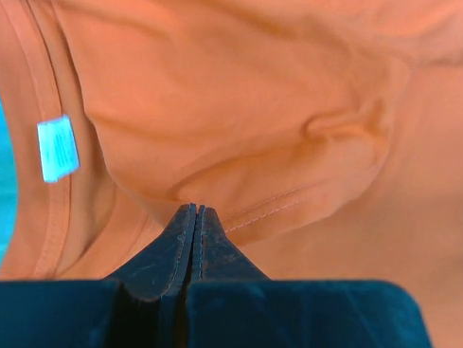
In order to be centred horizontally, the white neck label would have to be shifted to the right.
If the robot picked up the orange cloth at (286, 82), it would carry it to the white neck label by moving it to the left in the frame.
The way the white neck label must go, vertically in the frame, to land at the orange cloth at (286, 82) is up.
